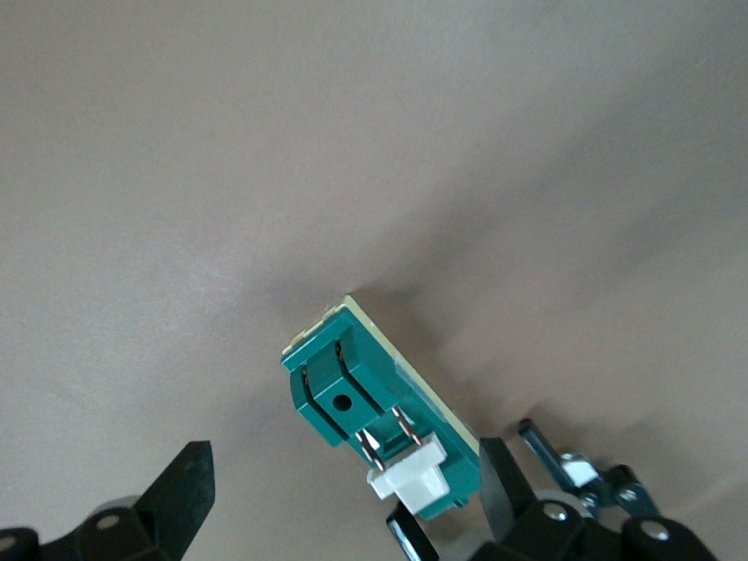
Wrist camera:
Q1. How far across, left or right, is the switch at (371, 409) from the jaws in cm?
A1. right by 0.9

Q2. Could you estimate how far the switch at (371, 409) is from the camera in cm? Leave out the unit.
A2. 20.5

